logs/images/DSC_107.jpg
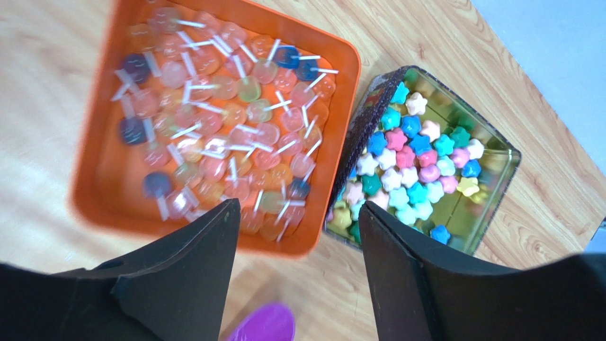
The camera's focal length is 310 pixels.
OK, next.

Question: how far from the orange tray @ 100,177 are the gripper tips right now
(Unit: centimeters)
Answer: About 18.9cm

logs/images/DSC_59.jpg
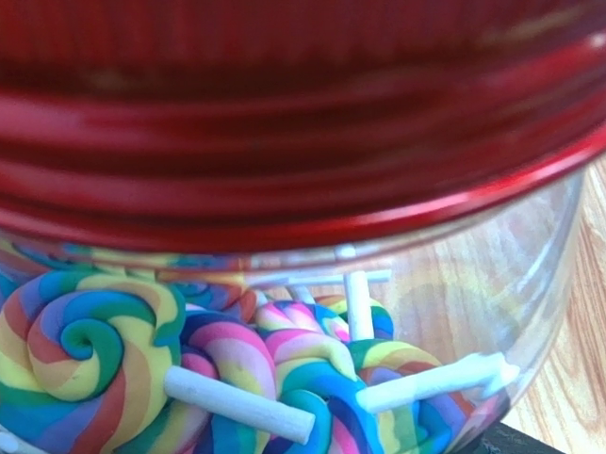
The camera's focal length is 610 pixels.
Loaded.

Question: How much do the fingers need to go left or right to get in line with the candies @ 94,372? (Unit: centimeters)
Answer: Left 1.5cm

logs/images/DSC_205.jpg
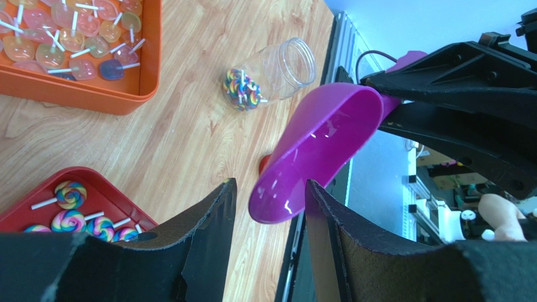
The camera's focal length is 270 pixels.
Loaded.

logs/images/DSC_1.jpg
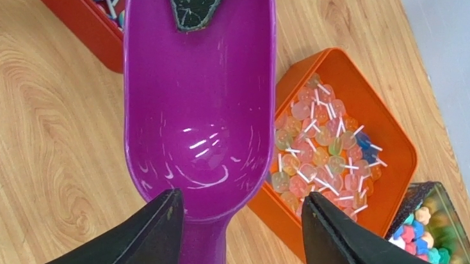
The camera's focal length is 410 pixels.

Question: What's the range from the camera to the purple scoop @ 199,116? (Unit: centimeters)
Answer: About 17.2cm

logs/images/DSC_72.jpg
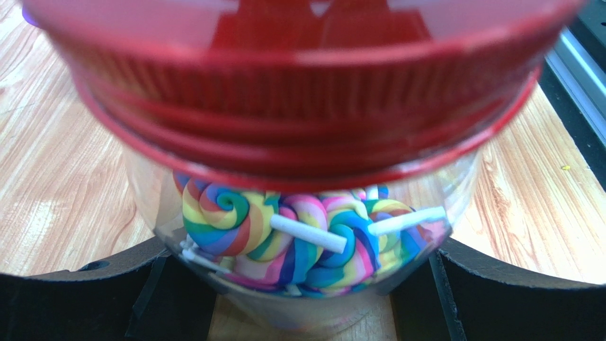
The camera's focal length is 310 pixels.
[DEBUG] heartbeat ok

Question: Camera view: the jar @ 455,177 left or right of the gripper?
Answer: Right

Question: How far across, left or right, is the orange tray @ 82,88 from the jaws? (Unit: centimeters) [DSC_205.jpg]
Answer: Left 16.2cm

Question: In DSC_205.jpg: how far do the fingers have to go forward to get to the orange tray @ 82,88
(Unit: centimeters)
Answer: About 10.8cm

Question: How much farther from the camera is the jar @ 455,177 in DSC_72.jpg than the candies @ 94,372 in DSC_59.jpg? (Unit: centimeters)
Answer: 9.2cm

